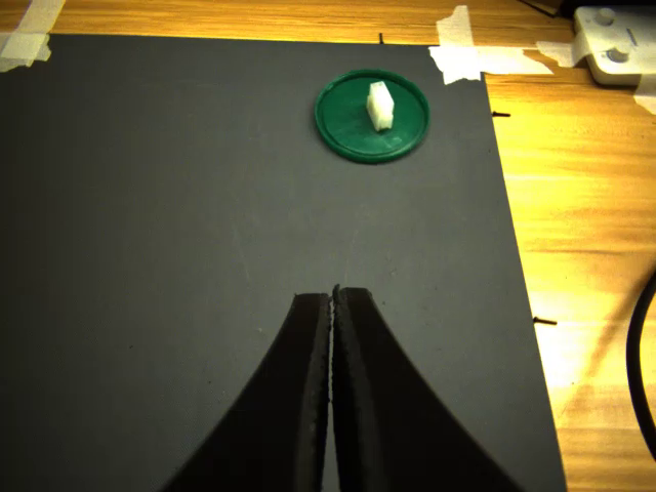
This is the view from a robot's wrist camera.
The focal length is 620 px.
The lid at (343,116) to pixel (538,282), how far, in inches? No need to be exact. Answer in a sentence. As the crow flies, the lid at (343,116) to pixel (538,282) is 6 inches.
Which is closer to where the photo was taken from, pixel (258,200) or pixel (286,44)? Answer in a sentence. Of pixel (258,200) and pixel (286,44), the shallower in depth is pixel (258,200).
Say the depth of pixel (538,282). I need it in inches. No need to be exact. Answer in a sentence. Seen from the camera, pixel (538,282) lies at a depth of 14 inches.
what is distance between pixel (349,140) and pixel (38,89)
I need it in inches. No need to be exact. Answer in a sentence. The distance separating pixel (349,140) and pixel (38,89) is roughly 8 inches.
